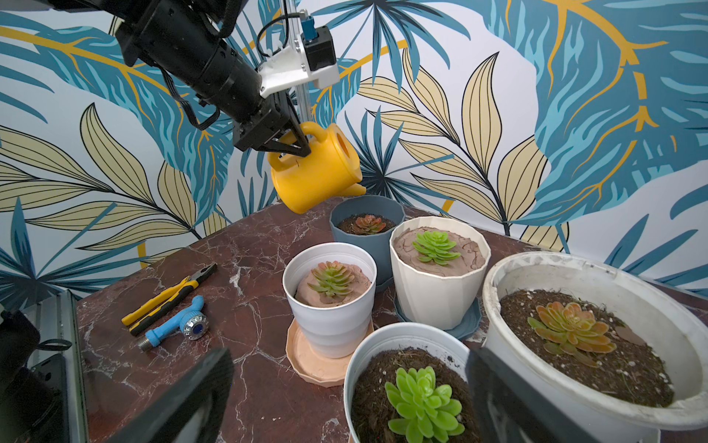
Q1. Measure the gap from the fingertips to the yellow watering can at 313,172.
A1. 303 mm from the fingertips.

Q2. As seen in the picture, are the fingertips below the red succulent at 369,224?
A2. Yes.

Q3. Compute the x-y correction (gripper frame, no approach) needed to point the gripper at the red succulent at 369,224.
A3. Go 35 mm right and 125 mm down.

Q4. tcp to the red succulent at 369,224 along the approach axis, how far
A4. The red succulent at 369,224 is 339 mm ahead.

